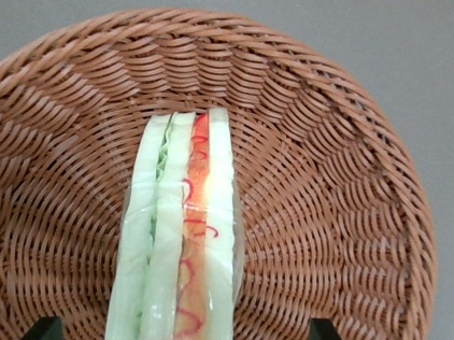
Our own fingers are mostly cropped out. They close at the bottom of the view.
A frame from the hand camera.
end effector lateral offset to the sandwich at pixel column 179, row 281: left by 0.4 centimetres
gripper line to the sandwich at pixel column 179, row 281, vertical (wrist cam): up by 1.7 centimetres
